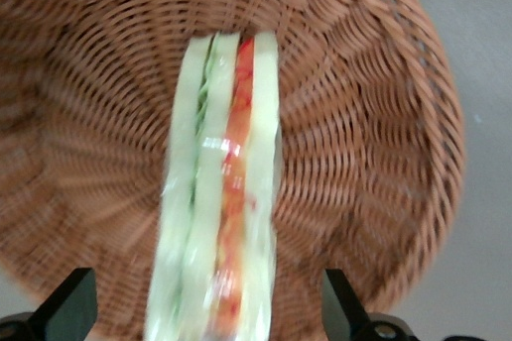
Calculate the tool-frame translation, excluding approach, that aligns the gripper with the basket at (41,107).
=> left by 0.117 meters; up by 0.065 meters
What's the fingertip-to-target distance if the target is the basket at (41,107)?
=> about 0.165 meters
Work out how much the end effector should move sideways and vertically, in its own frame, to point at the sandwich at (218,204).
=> right by 0.003 meters; up by 0.028 meters
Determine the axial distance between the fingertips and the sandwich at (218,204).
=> about 0.007 meters
